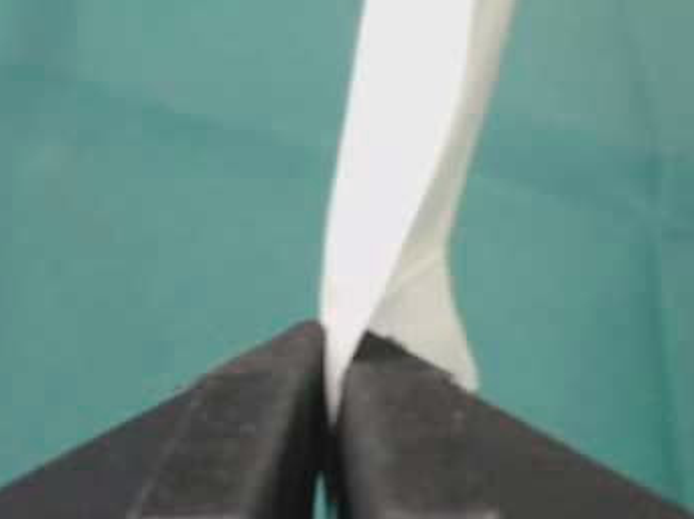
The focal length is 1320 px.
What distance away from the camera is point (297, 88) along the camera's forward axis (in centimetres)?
38.8

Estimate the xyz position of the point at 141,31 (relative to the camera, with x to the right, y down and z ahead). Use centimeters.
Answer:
(-6.0, -6.6, 38.7)

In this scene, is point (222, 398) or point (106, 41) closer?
point (222, 398)

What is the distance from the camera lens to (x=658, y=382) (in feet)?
1.140

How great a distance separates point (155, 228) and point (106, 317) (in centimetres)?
3.3

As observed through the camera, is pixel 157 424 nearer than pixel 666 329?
Yes

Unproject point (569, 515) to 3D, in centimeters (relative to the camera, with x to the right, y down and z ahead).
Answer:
(1.4, 1.7, 8.5)

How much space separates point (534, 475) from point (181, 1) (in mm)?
328

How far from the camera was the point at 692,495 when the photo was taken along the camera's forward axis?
325mm

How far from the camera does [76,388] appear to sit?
0.981 ft

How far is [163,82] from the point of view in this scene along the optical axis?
37.5 cm

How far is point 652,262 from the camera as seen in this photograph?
378mm

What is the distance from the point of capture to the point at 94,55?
37.5 centimetres

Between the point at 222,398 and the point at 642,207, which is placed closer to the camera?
the point at 222,398

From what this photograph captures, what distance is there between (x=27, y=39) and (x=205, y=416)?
0.937 feet

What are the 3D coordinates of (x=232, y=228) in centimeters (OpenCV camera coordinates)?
(-3.0, -0.8, 34.4)

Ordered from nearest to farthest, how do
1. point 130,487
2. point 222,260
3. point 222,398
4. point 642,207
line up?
point 130,487 < point 222,398 < point 222,260 < point 642,207

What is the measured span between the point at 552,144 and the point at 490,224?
4.5 centimetres

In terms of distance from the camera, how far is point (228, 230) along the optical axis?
0.344 meters

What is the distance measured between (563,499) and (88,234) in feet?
0.843

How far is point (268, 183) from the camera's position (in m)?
0.359

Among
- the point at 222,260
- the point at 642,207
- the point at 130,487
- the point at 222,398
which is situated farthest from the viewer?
the point at 642,207

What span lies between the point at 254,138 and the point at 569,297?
97 mm
